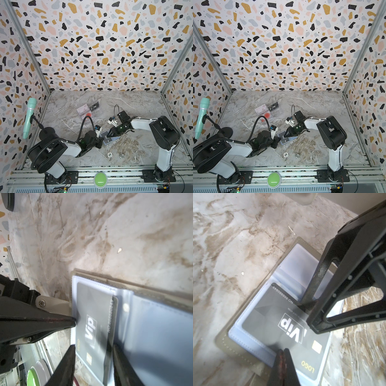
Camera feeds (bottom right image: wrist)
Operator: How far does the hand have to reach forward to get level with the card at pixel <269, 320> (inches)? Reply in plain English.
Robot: Only counting the approach direction, the card at pixel <269, 320> is forward of the fingertip plane by 0.7 in.
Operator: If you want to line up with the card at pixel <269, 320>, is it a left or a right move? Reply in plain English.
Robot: The card at pixel <269, 320> lies to the gripper's left.
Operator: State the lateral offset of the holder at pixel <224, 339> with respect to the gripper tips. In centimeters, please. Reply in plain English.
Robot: Compared with the fingertips, the holder at pixel <224, 339> sits off to the side by 4.9 cm to the left.
